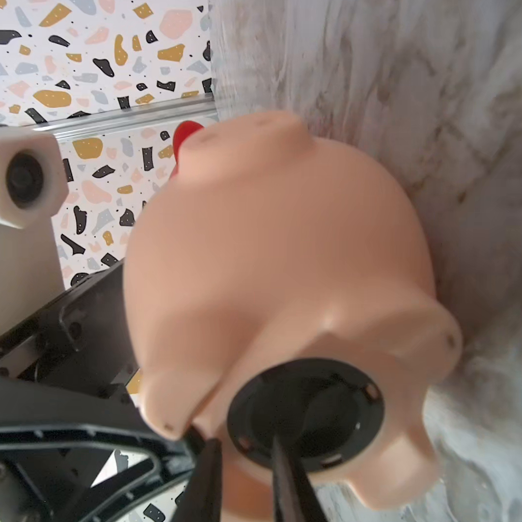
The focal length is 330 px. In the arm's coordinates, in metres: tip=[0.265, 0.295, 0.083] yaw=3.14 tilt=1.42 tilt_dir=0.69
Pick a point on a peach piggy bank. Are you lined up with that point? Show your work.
Peach piggy bank: pixel (271, 239)
Where the gripper would land if lowered vertically: (329, 437)
Gap right in the image ~ -0.043 m
Gap up in the image ~ 0.038 m
Image right, in the arm's axes = (cos(yaw), sin(yaw)) = (cos(3.14), sin(3.14)) = (-1.000, 0.002)
Image up, in the arm's axes = (-sin(yaw), cos(yaw)) = (-0.002, -1.000)
Move = gap right * image right + gap up * image up = -0.043 * (-1.000, 0.002) + 0.038 * (-0.002, -1.000) = (0.043, -0.038) m
Goal = tip + move = (0.265, 0.295) + (0.043, -0.038) = (0.308, 0.257) m
Length of the move = sqrt(0.043**2 + (-0.038)**2) = 0.057 m
Lined up (within 0.02 m)? 0.057 >= 0.02, so no
